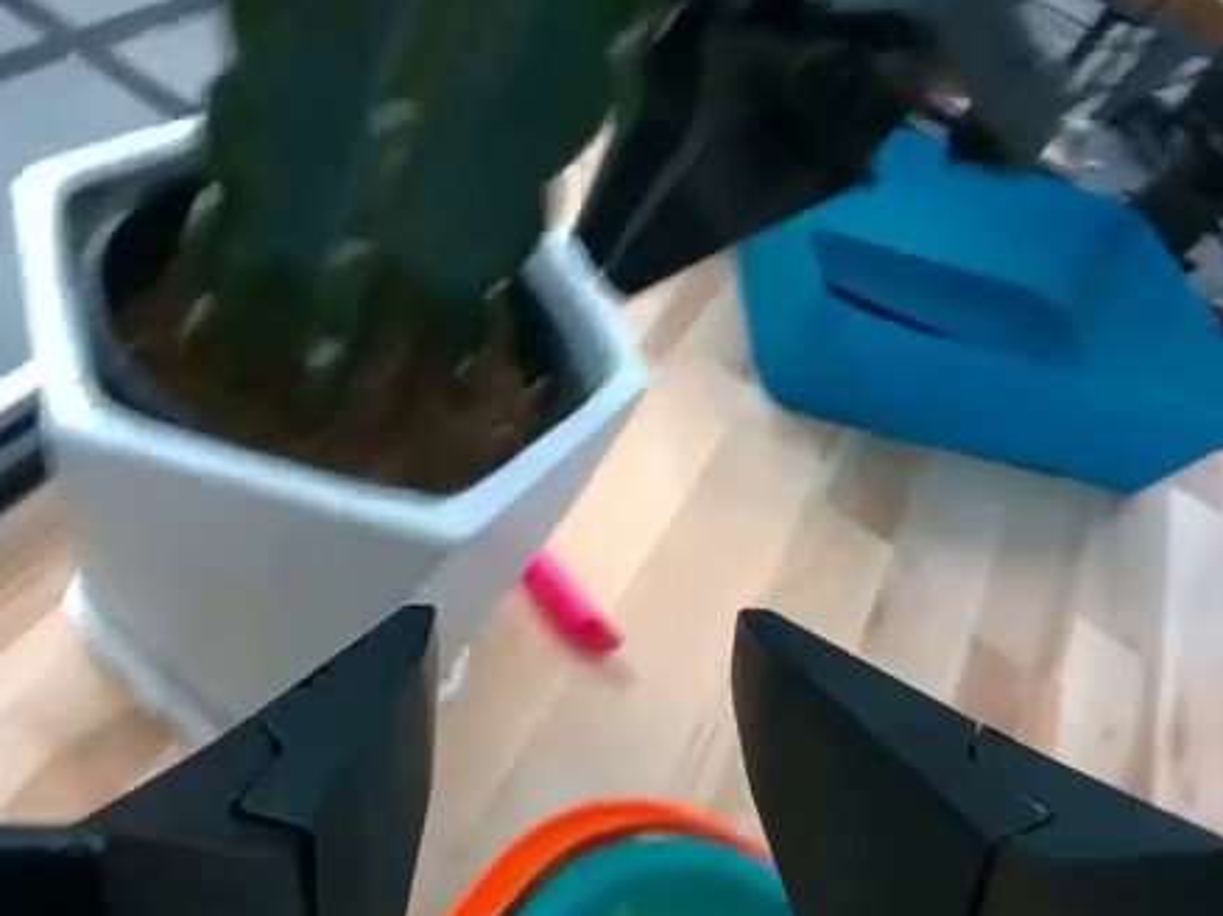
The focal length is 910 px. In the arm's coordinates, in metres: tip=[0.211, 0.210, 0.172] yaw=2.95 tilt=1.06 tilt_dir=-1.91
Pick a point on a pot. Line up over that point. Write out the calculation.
Pot: at (249, 554)
Spot straight below the gripper: (441, 900)
Offset right in the picture ≈ -0.049 m
Offset up in the picture ≈ 0.056 m
Picture right, in the arm's axes = (cos(yaw), sin(yaw)) = (cos(2.95), sin(2.95)) = (-0.982, 0.190)
Picture up, in the arm's axes = (-sin(yaw), cos(yaw)) = (-0.190, -0.982)
Move = offset right × picture right + offset up × picture up = -0.049 × (-0.982, 0.190) + 0.056 × (-0.190, -0.982) = (0.037, -0.064) m
New position = tip + move = (0.211, 0.210) + (0.037, -0.064) = (0.248, 0.146) m
Length of the move = √(0.037² + (-0.064)²) = 0.074 m
Lined up before moving (within 0.02 m)? 0.074 ≥ 0.02, so no
